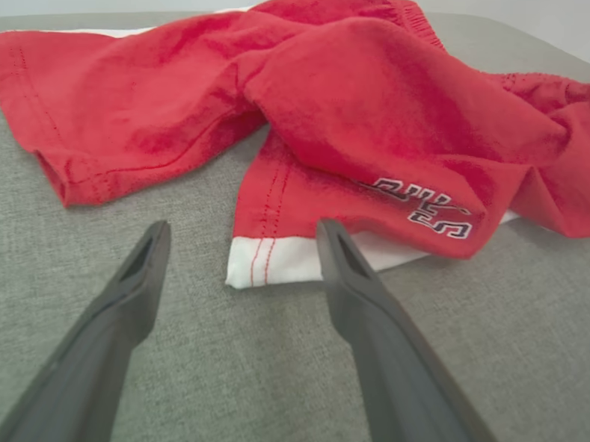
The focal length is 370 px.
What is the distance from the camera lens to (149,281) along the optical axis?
0.08 m

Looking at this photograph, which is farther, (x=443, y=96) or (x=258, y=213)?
(x=443, y=96)

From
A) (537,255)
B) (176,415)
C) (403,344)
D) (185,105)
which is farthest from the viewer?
(537,255)

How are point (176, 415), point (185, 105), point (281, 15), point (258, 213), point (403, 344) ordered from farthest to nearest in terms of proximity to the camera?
point (281, 15)
point (185, 105)
point (258, 213)
point (176, 415)
point (403, 344)

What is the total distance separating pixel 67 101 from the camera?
6.66 inches

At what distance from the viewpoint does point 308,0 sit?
0.27 m

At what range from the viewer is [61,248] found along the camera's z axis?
0.13 m

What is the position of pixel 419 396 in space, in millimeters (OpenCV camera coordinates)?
(21, 30, 64)

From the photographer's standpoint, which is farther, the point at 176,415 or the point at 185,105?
the point at 185,105

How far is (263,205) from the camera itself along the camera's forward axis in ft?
0.48

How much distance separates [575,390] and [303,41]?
7.40 inches

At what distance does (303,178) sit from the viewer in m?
0.16

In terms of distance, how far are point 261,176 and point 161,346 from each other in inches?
3.18

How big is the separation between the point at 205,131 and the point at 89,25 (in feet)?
0.67

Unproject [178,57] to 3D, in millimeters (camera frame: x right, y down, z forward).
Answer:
(-80, -114, 239)

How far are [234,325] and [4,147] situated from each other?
0.449 ft

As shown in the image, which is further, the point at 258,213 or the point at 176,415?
the point at 258,213

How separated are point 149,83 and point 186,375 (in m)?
0.17

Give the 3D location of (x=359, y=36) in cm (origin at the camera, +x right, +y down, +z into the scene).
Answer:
(2.9, -8.4, 16.8)

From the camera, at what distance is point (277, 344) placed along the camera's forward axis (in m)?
0.13

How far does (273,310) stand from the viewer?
0.458 ft

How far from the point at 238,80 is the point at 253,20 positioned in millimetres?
119

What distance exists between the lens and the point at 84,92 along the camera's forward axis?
178 mm
